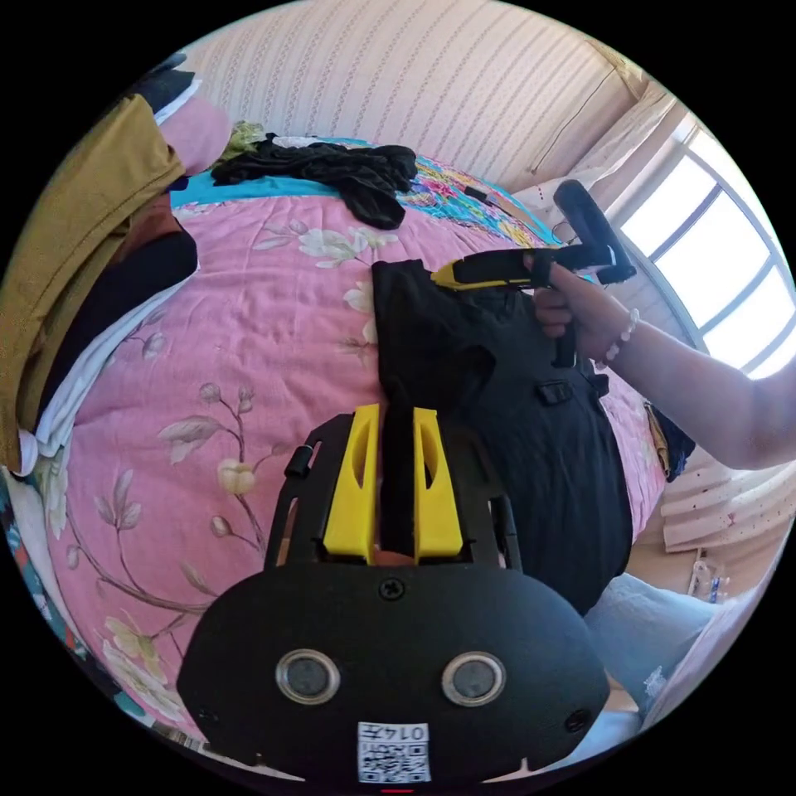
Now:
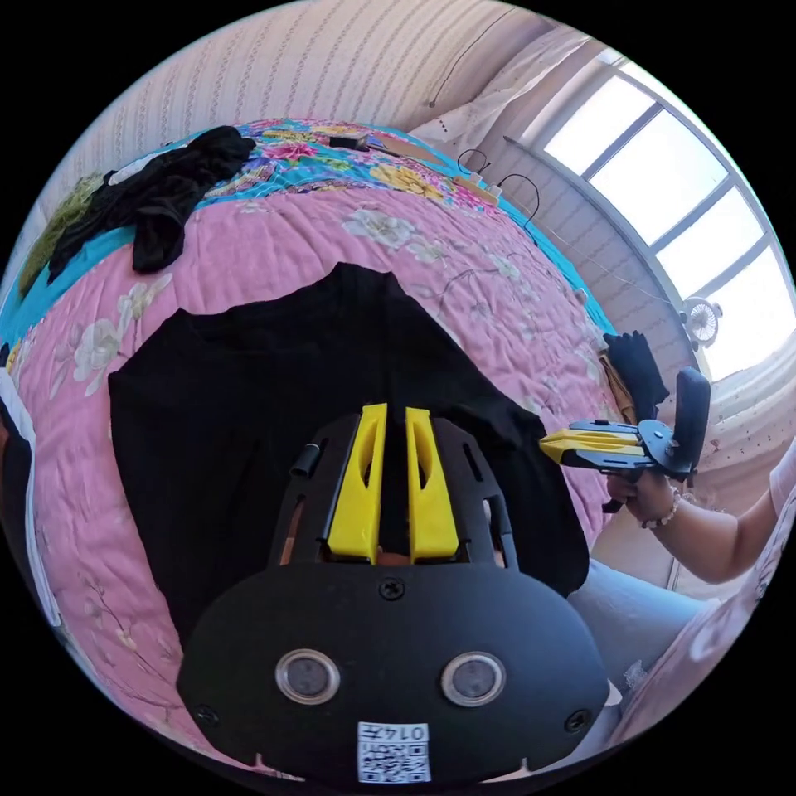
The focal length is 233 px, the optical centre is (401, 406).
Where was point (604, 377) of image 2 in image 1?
[646, 419]
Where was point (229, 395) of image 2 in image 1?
[456, 319]
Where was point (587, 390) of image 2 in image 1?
[635, 420]
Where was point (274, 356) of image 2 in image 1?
[480, 313]
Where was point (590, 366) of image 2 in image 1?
[638, 406]
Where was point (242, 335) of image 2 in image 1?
[461, 294]
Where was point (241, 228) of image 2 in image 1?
[437, 233]
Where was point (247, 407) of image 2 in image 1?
[467, 330]
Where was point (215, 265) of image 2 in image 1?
[430, 247]
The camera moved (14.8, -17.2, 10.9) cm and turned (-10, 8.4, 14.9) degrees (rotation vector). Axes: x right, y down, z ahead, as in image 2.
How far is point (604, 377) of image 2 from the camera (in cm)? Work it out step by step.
In image 1: (646, 419)
Lens distortion: too large to triangulate
Depth by eye ≈ 48.8 cm
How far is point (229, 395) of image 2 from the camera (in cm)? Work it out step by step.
In image 1: (456, 319)
Lens distortion: too large to triangulate
Depth by eye ≈ 17.6 cm
